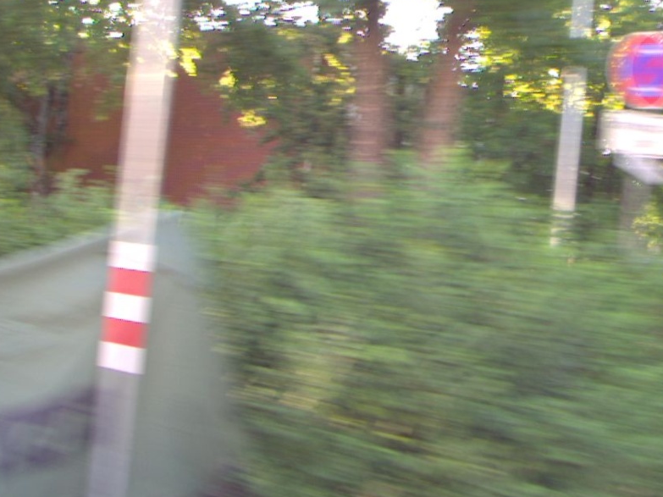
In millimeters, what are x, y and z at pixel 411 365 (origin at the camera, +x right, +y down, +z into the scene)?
(398, 553, 4060)

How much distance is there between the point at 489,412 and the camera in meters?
3.98

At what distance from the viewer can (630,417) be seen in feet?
15.8

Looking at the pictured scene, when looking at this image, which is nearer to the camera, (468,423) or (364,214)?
(468,423)

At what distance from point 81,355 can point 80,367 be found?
0.14 feet

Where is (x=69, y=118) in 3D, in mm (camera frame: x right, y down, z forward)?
(-10873, -5217, 36221)

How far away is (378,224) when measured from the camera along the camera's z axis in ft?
17.3

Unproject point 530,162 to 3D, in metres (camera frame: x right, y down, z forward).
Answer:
(5.26, -2.18, 21.84)

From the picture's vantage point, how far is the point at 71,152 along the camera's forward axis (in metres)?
36.1

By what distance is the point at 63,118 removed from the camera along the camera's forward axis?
31114mm

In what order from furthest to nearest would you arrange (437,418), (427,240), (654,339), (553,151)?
(553,151) → (654,339) → (427,240) → (437,418)

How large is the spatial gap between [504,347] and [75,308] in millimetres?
2038

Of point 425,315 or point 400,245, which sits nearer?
point 425,315

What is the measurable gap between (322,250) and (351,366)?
88cm

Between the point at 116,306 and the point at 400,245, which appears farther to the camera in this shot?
the point at 400,245

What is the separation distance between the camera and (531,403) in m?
4.49

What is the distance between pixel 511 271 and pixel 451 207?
56 centimetres

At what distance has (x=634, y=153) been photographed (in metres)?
6.43

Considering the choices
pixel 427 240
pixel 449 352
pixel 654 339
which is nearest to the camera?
pixel 449 352

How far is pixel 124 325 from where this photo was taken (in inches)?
132

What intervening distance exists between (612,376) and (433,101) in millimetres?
2633

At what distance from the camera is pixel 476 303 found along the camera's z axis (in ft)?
16.0

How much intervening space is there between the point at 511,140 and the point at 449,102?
1426 centimetres
